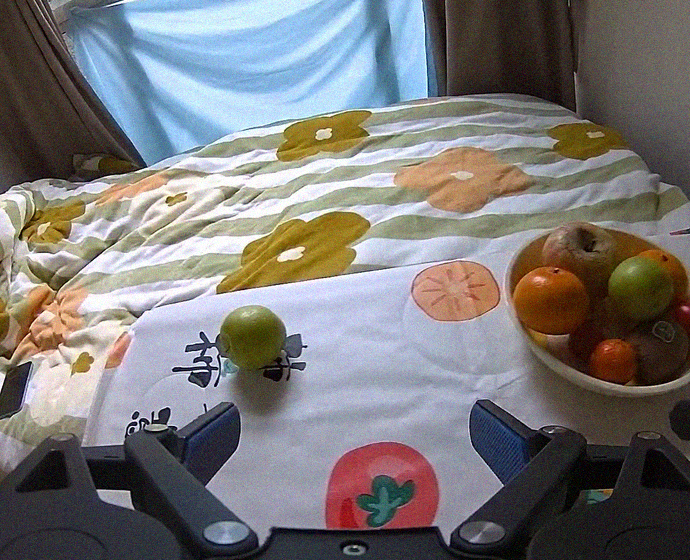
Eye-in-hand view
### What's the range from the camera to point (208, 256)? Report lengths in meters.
Its depth is about 0.872 m.

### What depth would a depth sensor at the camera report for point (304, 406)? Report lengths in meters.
It's about 0.329 m away.

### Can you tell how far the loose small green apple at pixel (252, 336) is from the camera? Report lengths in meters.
Roughly 0.345 m from the viewpoint.

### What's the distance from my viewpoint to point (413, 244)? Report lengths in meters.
Somewhere near 0.749 m.

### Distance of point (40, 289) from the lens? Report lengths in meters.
0.868 m or so.

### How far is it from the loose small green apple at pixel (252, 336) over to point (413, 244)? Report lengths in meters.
It comes to 0.461 m.

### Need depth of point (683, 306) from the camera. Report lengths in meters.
Close to 0.277 m.

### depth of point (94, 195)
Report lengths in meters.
The camera is 1.174 m from point (94, 195).

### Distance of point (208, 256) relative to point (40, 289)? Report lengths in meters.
About 0.464 m, straight-line.

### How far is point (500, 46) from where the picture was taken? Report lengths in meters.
The camera is 1.283 m from point (500, 46).

